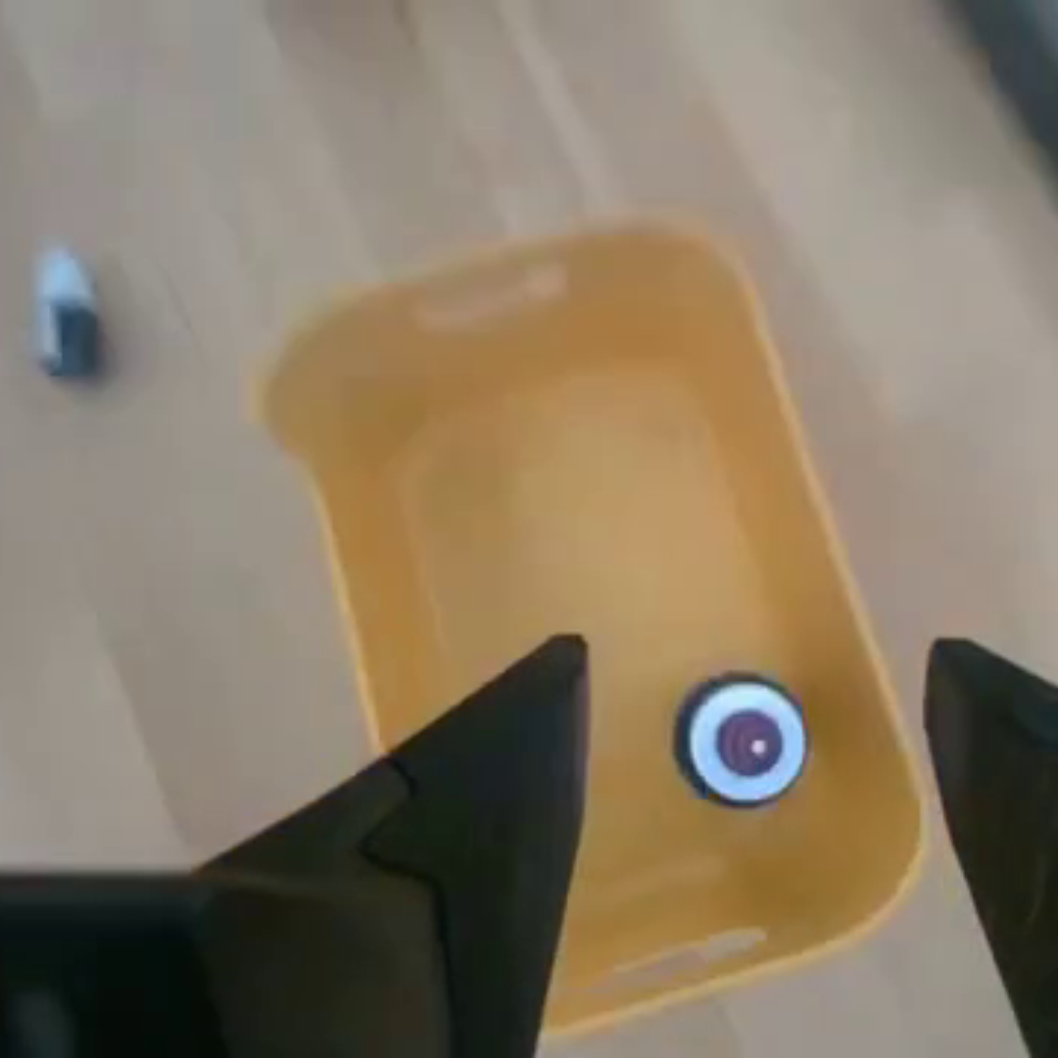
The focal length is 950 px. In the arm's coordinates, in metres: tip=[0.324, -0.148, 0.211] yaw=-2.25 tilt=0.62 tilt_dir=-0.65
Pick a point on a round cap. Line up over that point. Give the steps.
Round cap: pixel (745, 745)
Going straight down, the gripper lands at: (714, 731)
Offset right in the image ~ 0.007 m
Offset up in the image ~ -0.004 m
Image right, in the arm's axes = (cos(yaw), sin(yaw)) = (cos(-2.25), sin(-2.25)) = (-0.628, -0.778)
Image up, in the arm's axes = (-sin(yaw), cos(yaw)) = (0.778, -0.628)
Move = offset right * image right + offset up * image up = 0.007 * (-0.628, -0.778) + (-0.004) * (0.778, -0.628) = (-0.008, -0.003) m
New position = tip + move = (0.324, -0.148) + (-0.008, -0.003) = (0.316, -0.151) m
Length of the move = sqrt((-0.008)**2 + (-0.003)**2) = 0.009 m
Lined up to begin with (within 0.02 m)? 0.009 < 0.02, so yes
